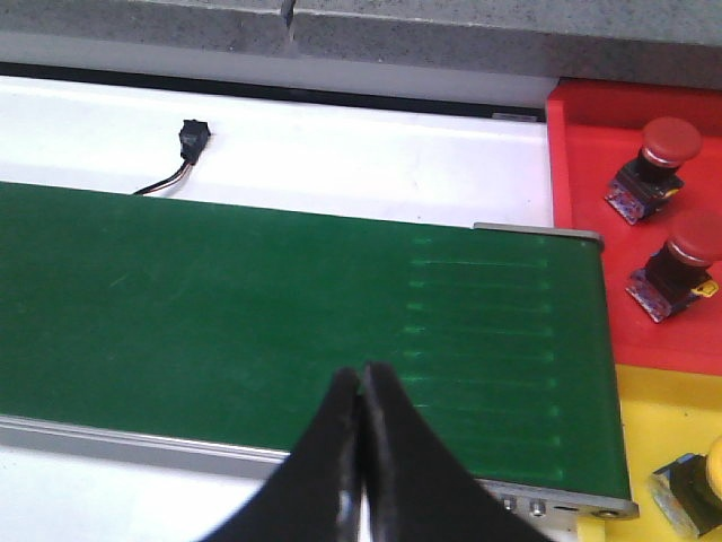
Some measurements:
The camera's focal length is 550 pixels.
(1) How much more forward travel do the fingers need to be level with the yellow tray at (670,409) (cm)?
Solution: Close to 19.4 cm.
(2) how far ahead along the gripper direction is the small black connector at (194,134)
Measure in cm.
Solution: About 37.8 cm along the axis.
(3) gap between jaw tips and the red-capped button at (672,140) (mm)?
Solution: My estimate: 338 mm.
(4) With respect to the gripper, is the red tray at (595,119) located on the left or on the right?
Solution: right
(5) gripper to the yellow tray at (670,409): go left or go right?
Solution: Pretty sure it's right.
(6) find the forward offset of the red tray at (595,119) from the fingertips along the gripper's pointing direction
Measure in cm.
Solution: Something like 38.3 cm.
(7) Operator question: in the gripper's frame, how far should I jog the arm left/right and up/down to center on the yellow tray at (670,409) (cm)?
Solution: Shift 18.8 cm to the right and 13.7 cm down.
